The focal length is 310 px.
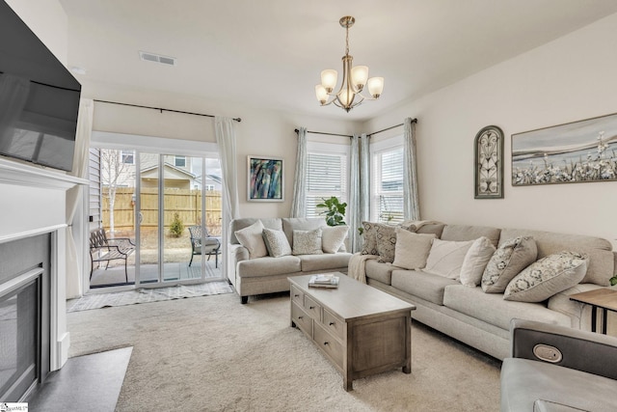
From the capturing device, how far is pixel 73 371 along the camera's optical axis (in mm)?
2113

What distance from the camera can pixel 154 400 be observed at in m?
1.86

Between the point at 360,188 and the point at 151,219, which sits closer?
the point at 151,219

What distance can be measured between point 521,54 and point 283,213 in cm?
358

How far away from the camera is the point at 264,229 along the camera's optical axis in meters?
4.16

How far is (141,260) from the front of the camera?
13.9 ft

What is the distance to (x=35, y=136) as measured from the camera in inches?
63.2

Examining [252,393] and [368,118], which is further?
[368,118]

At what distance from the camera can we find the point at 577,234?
259cm

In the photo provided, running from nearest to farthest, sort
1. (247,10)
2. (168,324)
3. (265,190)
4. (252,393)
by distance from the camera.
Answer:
(252,393)
(247,10)
(168,324)
(265,190)

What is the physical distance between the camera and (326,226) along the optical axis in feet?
15.8

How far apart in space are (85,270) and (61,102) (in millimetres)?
2873

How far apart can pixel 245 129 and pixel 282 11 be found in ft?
8.18

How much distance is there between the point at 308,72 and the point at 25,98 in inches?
105

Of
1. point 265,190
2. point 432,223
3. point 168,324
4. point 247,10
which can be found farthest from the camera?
point 265,190

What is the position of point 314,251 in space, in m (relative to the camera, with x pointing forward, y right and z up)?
(4.32, 0.09, -0.64)

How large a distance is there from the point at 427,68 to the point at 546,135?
4.46 ft

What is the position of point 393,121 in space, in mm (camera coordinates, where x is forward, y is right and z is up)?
(4781, 1330, 1322)

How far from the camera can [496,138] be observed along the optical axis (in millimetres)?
3285

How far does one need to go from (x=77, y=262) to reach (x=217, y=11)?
3.33 metres

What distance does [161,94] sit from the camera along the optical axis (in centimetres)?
422

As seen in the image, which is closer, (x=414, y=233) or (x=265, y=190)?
(x=414, y=233)

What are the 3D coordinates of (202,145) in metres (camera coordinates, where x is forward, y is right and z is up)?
(4.47, -1.54, 0.88)
